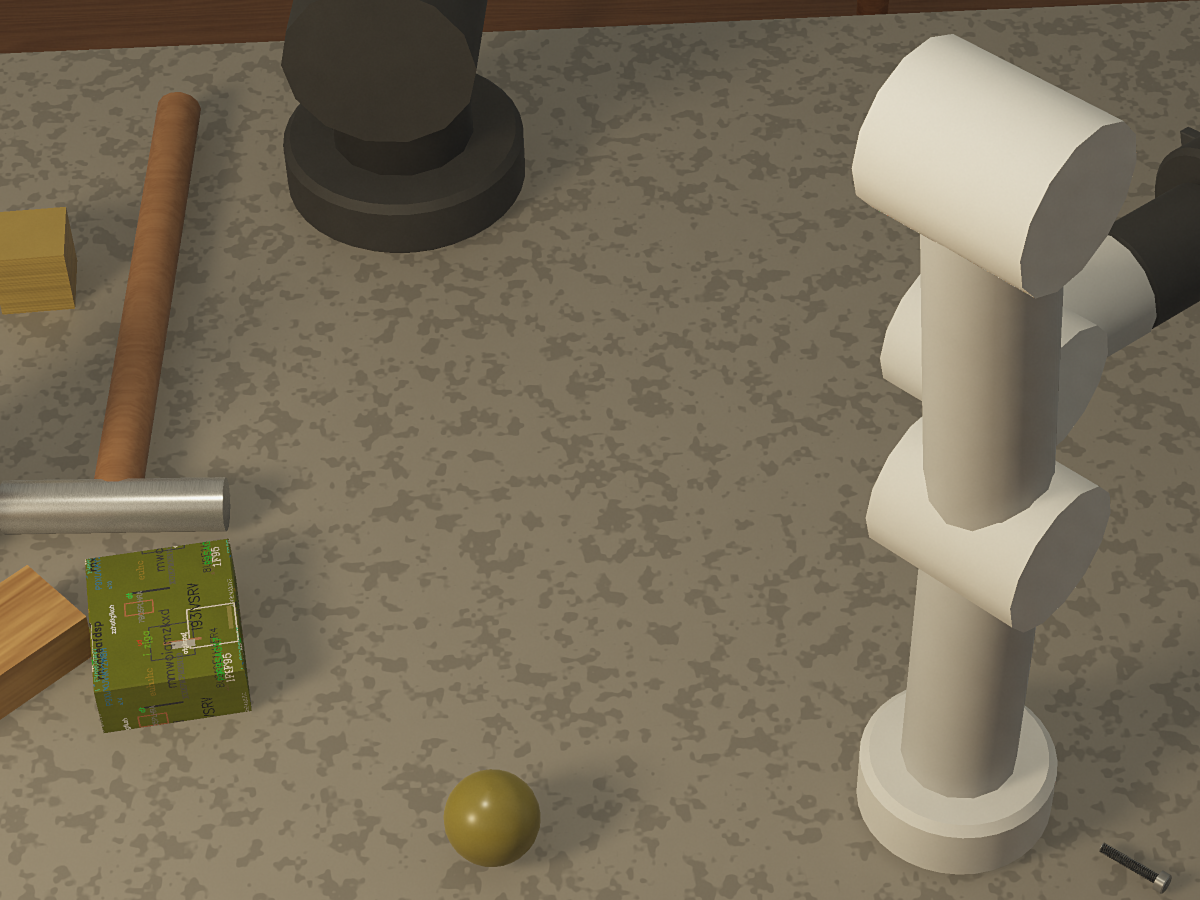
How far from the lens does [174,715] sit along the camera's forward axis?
4.208ft

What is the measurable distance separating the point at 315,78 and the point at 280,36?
143.9 centimetres

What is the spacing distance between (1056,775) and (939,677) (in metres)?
0.100

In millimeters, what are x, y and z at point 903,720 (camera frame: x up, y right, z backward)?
(-121, 136, -1236)

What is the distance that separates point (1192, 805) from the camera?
1.244m

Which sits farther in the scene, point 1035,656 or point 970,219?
point 1035,656

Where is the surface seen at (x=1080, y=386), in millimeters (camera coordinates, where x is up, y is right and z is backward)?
(27, 207, -1188)

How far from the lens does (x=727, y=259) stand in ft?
4.925

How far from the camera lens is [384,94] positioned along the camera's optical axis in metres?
1.440

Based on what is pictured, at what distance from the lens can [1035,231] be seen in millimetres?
919

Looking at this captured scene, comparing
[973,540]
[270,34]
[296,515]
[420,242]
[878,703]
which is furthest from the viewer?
[270,34]

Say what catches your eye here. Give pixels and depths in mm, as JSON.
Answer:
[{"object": "box", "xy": [166, 636], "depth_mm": 1282}, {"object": "bolt", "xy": [1138, 868], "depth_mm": 1213}]

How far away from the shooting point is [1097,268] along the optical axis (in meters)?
1.190

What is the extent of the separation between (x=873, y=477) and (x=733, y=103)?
303 millimetres

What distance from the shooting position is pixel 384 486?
4.557 ft

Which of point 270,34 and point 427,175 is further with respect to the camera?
point 270,34

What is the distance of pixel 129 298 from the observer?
4.772 feet

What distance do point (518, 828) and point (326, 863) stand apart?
93 mm
